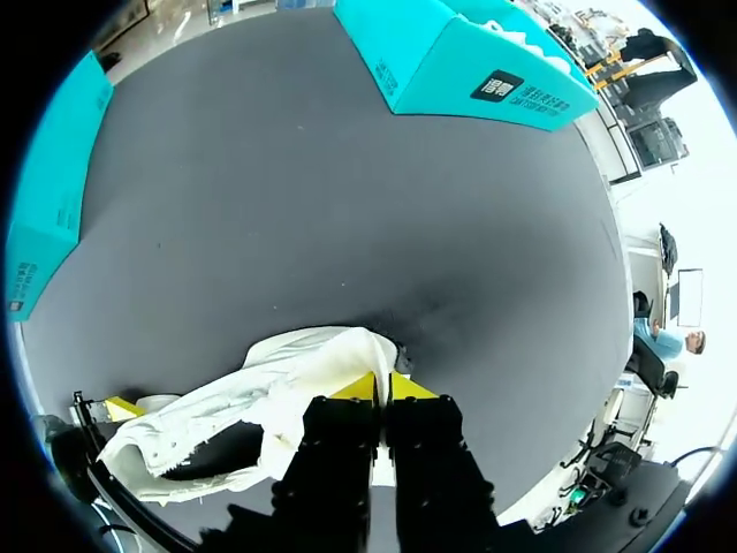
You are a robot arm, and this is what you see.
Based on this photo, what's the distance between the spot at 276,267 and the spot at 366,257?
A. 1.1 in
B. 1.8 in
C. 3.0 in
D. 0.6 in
C. 3.0 in
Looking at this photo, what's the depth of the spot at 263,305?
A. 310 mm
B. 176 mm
B. 176 mm
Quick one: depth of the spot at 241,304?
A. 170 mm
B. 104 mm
A. 170 mm
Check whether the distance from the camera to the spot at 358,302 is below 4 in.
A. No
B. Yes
A. No
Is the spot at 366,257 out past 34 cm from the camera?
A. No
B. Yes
A. No
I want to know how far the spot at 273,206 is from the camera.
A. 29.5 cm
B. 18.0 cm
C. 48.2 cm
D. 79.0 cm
B. 18.0 cm
